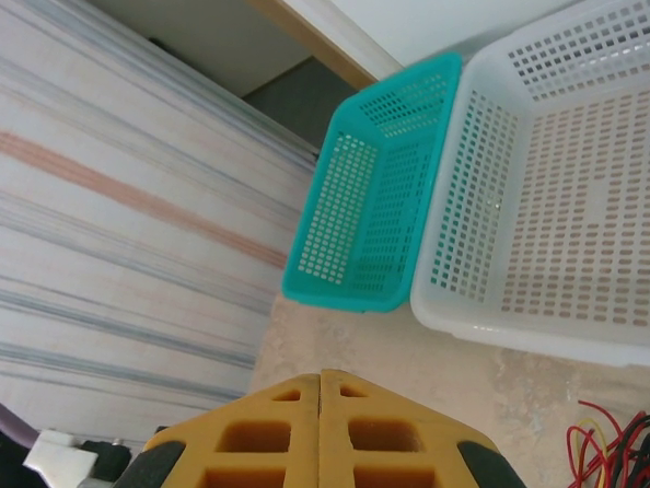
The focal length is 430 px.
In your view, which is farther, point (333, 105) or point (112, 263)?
point (333, 105)

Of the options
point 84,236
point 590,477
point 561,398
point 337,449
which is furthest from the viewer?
point 84,236

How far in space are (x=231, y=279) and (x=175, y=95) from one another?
0.37 metres

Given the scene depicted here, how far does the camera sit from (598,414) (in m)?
0.39

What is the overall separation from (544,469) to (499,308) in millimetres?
162

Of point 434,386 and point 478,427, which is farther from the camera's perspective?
point 434,386

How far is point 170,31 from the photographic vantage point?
3.19m

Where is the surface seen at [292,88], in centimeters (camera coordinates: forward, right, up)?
(321.3, -24.4, 117.3)

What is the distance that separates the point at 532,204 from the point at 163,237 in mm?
619

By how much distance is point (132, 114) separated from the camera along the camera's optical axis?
762mm

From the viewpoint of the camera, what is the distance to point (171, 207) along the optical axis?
2.649 feet

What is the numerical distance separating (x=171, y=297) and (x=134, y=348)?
0.359 feet

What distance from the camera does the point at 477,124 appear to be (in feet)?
1.71

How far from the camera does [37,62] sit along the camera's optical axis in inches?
26.53

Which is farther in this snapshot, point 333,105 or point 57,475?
point 333,105

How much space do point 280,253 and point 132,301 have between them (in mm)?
321

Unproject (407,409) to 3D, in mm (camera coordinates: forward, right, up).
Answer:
(74, 14, -28)

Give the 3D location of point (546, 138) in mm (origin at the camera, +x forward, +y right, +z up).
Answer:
(523, 269, 129)

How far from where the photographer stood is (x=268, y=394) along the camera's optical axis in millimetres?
80

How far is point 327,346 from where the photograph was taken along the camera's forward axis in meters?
0.70

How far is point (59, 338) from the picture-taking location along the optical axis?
69.3 centimetres

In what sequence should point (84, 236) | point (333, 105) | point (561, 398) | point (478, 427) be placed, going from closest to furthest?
point (561, 398) < point (478, 427) < point (84, 236) < point (333, 105)

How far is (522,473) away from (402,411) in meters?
0.43
